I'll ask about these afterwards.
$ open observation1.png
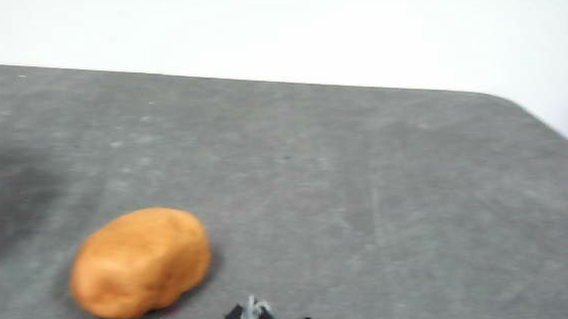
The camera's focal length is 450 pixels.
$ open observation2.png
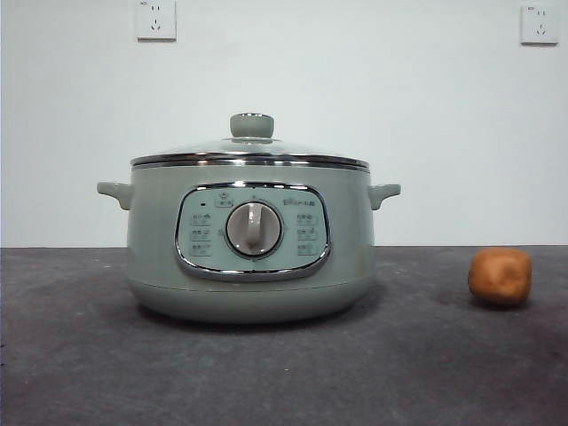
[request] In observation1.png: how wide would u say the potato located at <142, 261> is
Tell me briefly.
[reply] Width-wise, the potato located at <142, 261> comes in at 6.2 cm.
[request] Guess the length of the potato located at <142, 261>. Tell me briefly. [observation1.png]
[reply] The physical length of the potato located at <142, 261> comes to roughly 8.9 cm.
